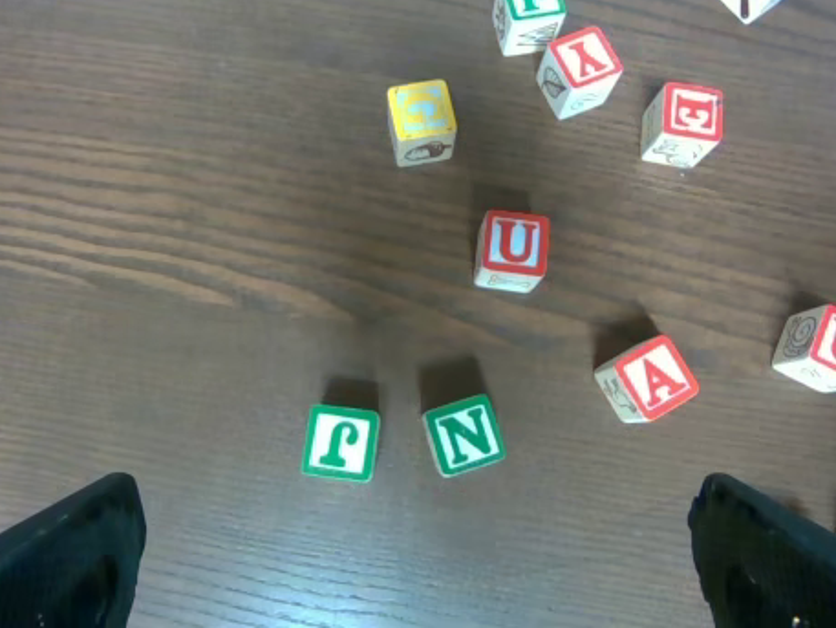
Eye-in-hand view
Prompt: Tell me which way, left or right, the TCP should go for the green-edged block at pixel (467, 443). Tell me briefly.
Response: I'm going with right.

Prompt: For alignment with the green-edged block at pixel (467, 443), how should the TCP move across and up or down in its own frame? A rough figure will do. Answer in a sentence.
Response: It's 24 millimeters right and 96 millimeters down in the gripper's frame.

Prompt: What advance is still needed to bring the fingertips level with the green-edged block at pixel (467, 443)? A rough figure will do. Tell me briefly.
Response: About 132 millimeters, forward only.

